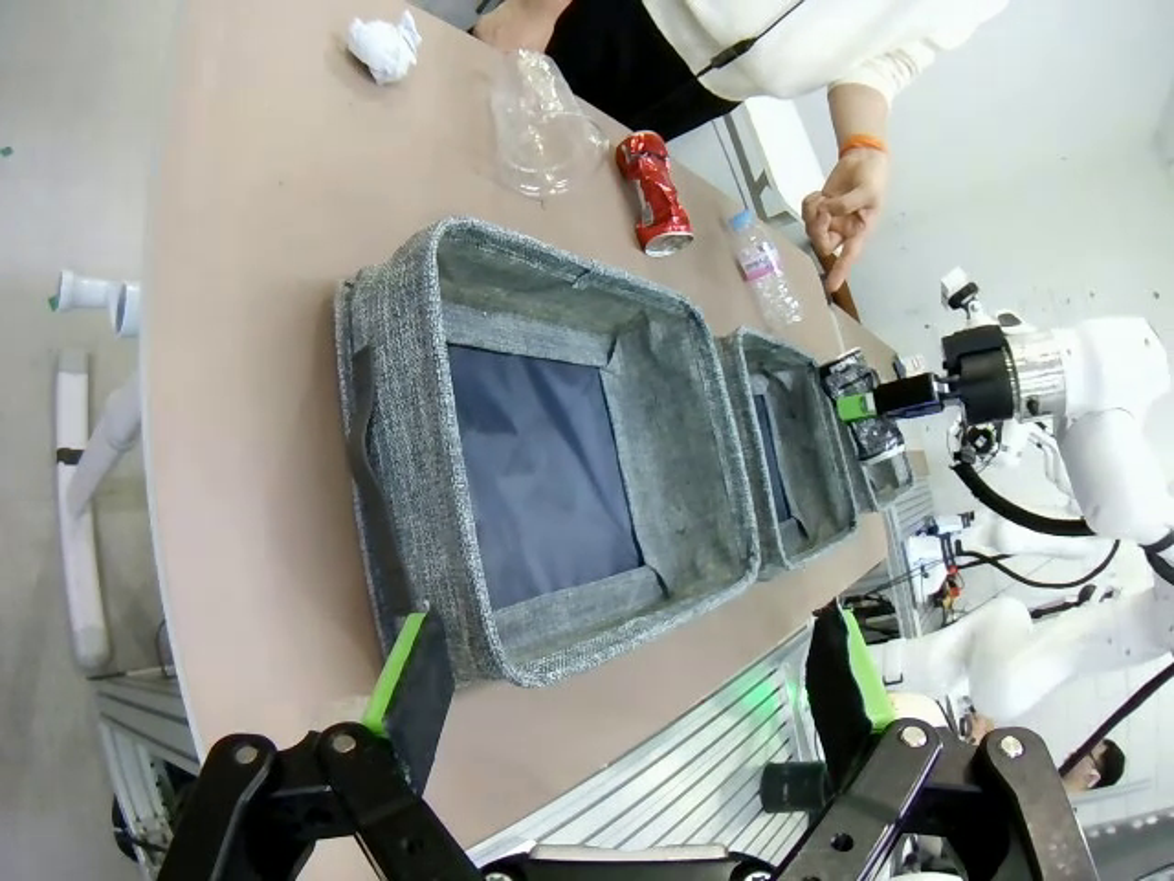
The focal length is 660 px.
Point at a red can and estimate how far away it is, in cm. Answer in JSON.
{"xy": [642, 155], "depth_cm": 63.4}
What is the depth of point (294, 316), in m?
0.319
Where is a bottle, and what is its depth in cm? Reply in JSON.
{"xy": [760, 261], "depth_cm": 85.6}
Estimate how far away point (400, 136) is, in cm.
41.2
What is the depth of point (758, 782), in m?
0.863
